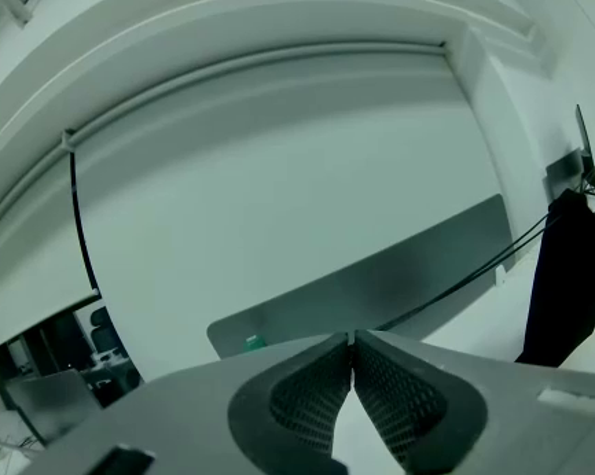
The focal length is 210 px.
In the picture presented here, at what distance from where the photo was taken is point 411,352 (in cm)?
7.4

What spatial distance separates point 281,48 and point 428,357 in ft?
3.10

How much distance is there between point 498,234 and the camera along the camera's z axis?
0.41 m

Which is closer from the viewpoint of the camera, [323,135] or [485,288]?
[485,288]

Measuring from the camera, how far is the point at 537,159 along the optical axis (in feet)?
1.55

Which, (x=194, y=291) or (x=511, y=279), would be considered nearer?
(x=511, y=279)

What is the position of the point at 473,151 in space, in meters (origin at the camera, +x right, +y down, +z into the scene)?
(0.775, -0.397, 0.677)

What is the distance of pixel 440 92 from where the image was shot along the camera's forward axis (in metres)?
0.67

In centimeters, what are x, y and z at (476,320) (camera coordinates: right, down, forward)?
(40.3, 20.8, 35.5)

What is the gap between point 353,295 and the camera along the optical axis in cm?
38.6

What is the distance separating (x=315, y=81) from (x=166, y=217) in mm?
675

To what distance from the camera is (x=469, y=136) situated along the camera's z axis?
0.68 meters

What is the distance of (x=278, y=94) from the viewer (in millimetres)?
643

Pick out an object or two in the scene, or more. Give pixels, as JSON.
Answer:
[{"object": "bag", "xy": [568, 271]}]

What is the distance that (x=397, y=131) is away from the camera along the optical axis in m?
0.66

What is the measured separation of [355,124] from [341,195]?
0.27 m

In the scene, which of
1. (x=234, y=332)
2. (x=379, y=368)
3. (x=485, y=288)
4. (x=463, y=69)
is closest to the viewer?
(x=379, y=368)

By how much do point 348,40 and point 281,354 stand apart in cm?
102.7
